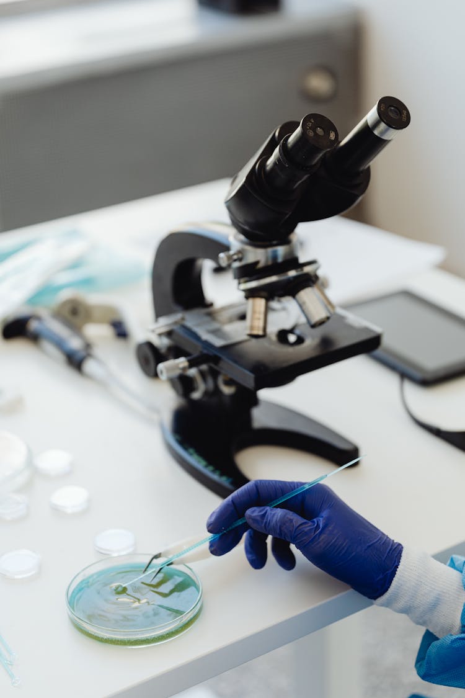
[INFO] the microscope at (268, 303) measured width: 18 centimetres
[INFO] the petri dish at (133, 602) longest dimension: 9 centimetres
